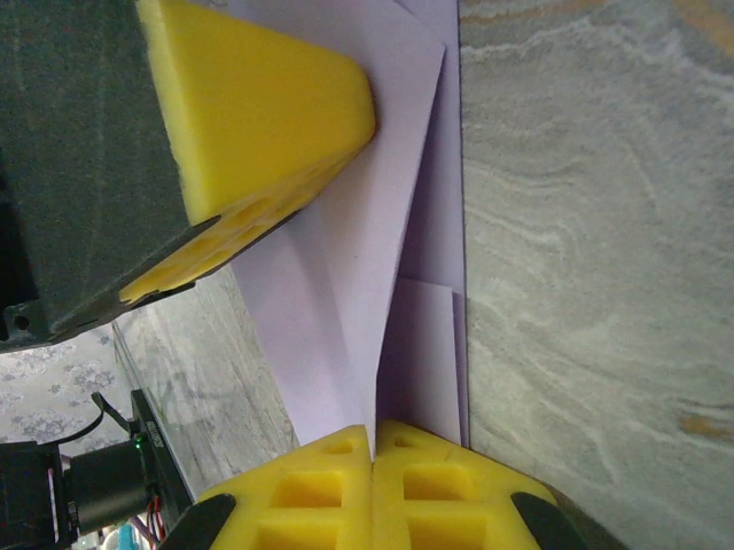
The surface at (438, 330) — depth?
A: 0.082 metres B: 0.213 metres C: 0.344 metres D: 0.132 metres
A
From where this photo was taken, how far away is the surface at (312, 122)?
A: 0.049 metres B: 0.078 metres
B
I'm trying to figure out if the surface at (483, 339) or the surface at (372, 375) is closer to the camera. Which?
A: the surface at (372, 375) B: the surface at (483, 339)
B
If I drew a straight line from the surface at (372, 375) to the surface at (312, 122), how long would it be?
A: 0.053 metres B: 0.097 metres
A
